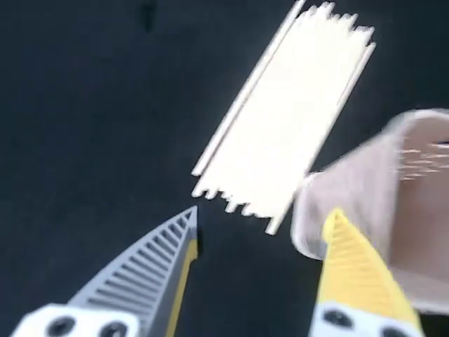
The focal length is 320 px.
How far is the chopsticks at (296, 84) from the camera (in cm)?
30.0
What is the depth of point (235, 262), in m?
0.272
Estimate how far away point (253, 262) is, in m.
0.271
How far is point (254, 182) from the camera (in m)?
0.281
